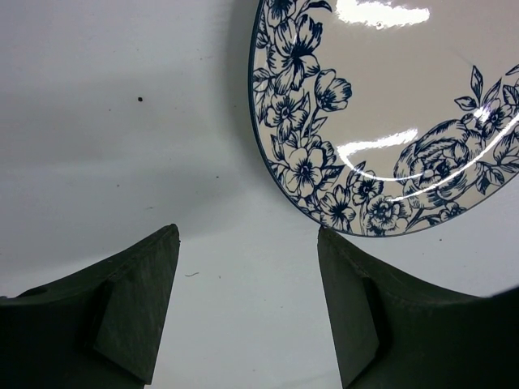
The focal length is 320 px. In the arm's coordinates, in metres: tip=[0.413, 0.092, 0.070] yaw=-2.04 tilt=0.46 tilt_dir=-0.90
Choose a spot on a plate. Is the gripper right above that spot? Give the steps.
Plate: pixel (384, 101)
Going straight down, the gripper lands at: (232, 183)
Gap right in the image ≈ 0.093 m
Gap up in the image ≈ 0.048 m
Image right, in the arm's axes = (cos(yaw), sin(yaw)) = (cos(-2.04), sin(-2.04)) = (-0.452, -0.892)
Image up, in the arm's axes = (-sin(yaw), cos(yaw)) = (0.892, -0.452)
Move = gap right * image right + gap up * image up = 0.093 * (-0.452, -0.892) + 0.048 * (0.892, -0.452) = (0.001, -0.105) m
Goal = tip + move = (0.413, 0.092) + (0.001, -0.105) = (0.414, -0.013) m
Distance to move = sqrt(0.001^2 + (-0.105)^2) = 0.105 m
Lined up (within 0.02 m)? 0.105 >= 0.02, so no
